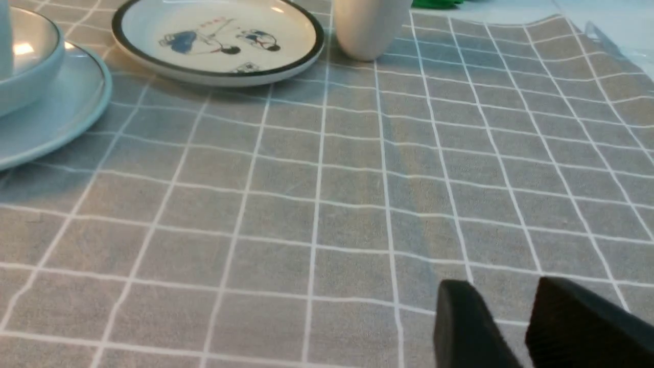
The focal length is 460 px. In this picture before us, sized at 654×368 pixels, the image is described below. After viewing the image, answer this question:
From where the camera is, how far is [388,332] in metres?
0.249

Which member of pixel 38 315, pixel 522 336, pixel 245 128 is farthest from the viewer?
pixel 245 128

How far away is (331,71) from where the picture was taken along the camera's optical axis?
0.443 meters

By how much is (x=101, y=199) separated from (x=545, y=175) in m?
0.326

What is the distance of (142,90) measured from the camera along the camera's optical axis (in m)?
0.373

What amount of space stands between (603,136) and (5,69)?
0.475 metres

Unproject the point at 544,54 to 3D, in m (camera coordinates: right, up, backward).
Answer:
(0.242, 0.160, -0.541)

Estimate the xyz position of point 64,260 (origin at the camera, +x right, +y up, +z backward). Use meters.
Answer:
(-0.146, -0.037, -0.251)

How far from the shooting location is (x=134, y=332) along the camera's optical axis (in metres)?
0.228

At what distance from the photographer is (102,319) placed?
0.231 meters

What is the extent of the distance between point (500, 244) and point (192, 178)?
211mm

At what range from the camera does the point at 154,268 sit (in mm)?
257

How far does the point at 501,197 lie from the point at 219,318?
221 mm

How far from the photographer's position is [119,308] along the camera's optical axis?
0.236m

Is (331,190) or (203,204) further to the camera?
(331,190)

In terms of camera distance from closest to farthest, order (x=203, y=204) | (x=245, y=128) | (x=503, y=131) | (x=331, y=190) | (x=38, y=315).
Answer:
(x=38, y=315) < (x=203, y=204) < (x=331, y=190) < (x=245, y=128) < (x=503, y=131)

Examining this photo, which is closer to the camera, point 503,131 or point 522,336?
point 522,336

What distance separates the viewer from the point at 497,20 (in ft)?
1.967

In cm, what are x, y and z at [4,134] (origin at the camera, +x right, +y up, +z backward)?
(-21.3, 3.7, -29.9)

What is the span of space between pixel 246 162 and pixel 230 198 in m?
0.037

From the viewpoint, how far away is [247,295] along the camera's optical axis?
0.830ft

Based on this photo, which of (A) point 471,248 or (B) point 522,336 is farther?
(A) point 471,248
